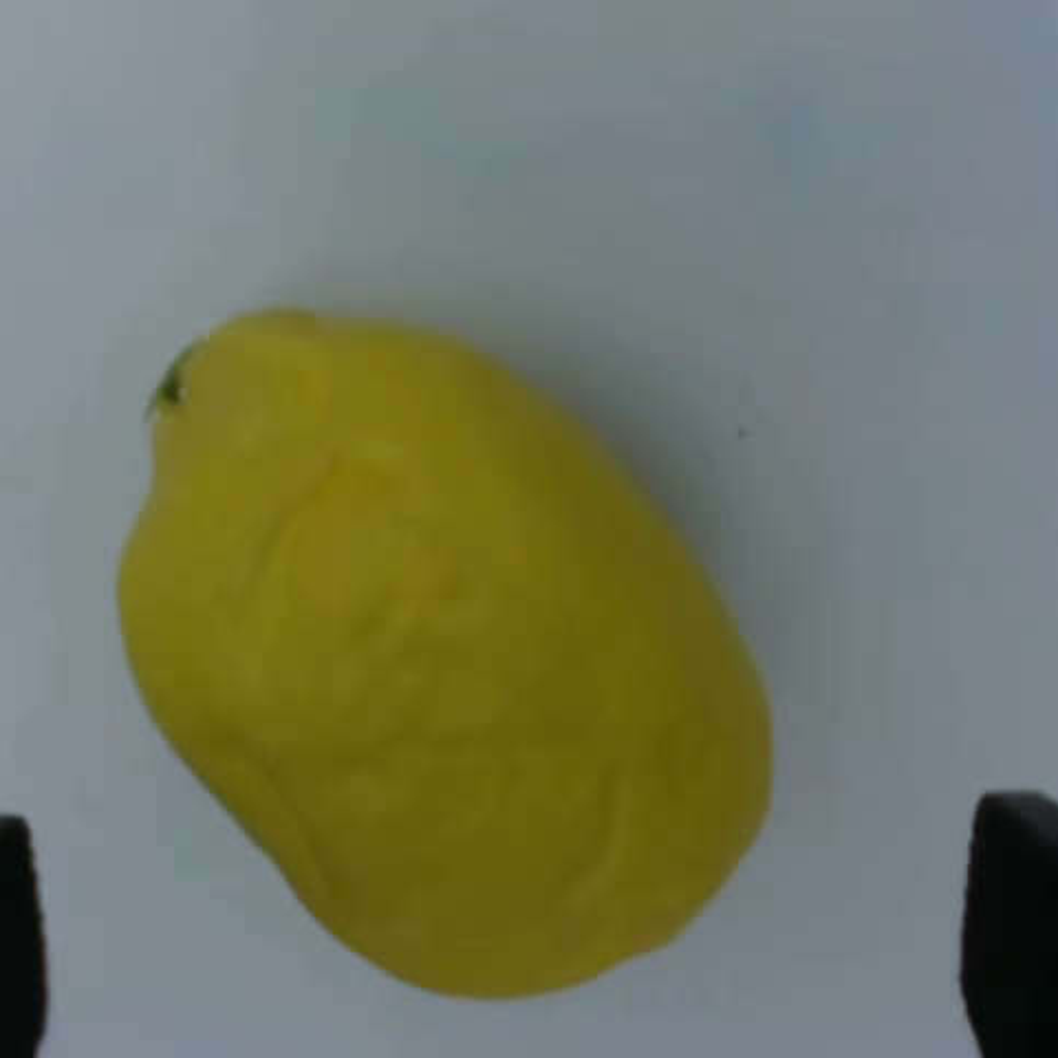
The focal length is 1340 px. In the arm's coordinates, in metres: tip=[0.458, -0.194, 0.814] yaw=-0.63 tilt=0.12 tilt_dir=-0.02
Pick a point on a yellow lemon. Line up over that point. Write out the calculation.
Yellow lemon: at (437, 664)
Going straight down, the gripper lands at: (453, 734)
Offset right in the image ≈ -0.001 m
Offset up in the image ≈ 0.007 m
Image right, in the arm's axes = (cos(yaw), sin(yaw)) = (cos(-0.63), sin(-0.63)) = (0.808, -0.589)
Image up, in the arm's axes = (-sin(yaw), cos(yaw)) = (0.589, 0.808)
Move = offset right × image right + offset up × image up = -0.001 × (0.808, -0.589) + 0.007 × (0.589, 0.808) = (0.003, 0.006) m
New position = tip + move = (0.458, -0.194) + (0.003, 0.006) = (0.461, -0.188) m
Distance to move = √(0.003² + 0.006²) = 0.007 m
Lined up before the move (within 0.02 m)? 0.007 < 0.02, so yes
